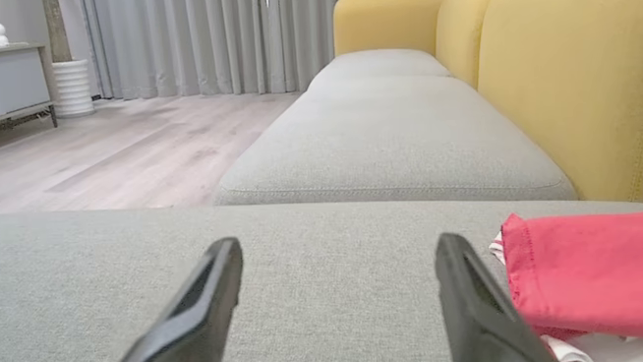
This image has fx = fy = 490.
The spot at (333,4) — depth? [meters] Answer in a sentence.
It's about 3.62 m away.
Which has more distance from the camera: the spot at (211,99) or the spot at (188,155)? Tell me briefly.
Probably the spot at (211,99).
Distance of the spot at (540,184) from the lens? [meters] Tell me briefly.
Maybe 0.67 m.
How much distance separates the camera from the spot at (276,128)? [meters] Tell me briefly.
Depth: 0.99 m.
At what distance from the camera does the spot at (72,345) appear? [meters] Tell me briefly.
Approximately 0.30 m.
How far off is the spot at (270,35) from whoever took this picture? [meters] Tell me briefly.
Approximately 3.76 m.
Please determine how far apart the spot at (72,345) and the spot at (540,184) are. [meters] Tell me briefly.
approx 0.60 m
